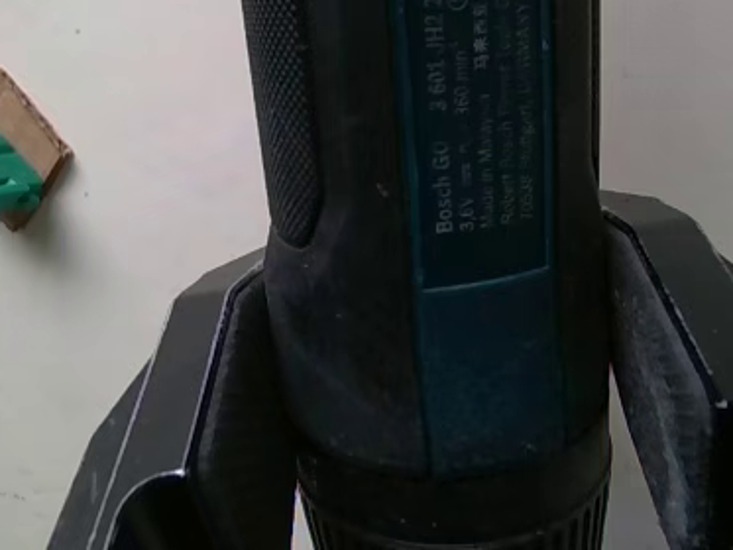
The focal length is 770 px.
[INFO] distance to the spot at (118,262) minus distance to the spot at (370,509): 0.077 metres
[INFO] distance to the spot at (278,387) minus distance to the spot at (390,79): 0.022 metres
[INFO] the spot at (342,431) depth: 0.077 metres
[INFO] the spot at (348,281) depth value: 0.071 metres
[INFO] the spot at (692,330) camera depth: 0.065 metres
